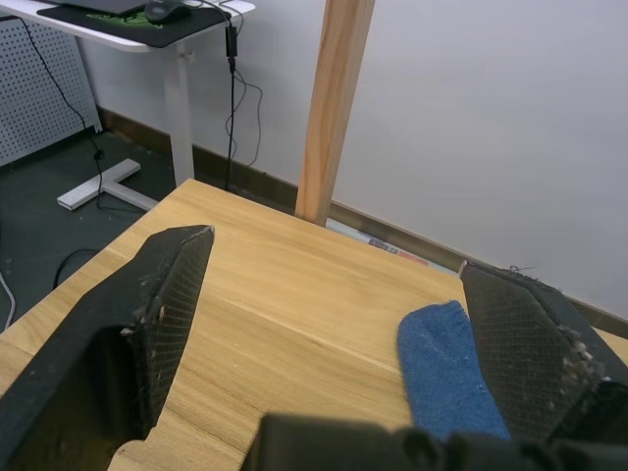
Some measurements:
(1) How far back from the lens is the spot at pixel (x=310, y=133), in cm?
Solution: 33.9
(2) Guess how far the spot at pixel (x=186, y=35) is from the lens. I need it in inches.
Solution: 25.4
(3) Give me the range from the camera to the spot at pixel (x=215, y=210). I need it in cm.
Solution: 40.5
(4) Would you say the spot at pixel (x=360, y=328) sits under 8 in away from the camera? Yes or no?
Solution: no
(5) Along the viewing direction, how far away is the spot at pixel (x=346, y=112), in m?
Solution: 0.352
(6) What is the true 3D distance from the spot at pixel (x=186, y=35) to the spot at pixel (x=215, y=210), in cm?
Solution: 41.0
